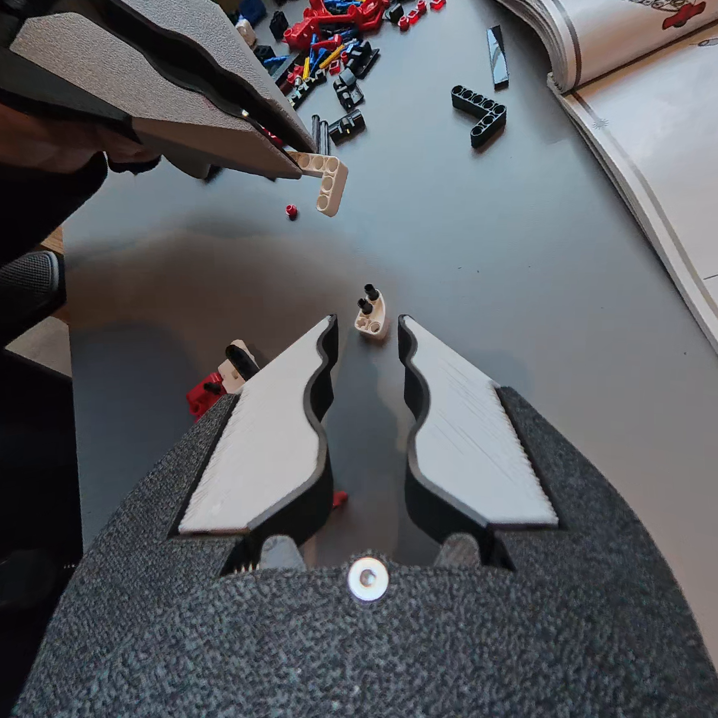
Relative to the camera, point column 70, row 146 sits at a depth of 17.7 cm.
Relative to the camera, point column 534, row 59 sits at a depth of 19.5 cm.
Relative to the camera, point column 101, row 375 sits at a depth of 24.9 cm.
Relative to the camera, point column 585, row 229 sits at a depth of 15.6 cm.
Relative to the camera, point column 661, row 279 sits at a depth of 13.8 cm.
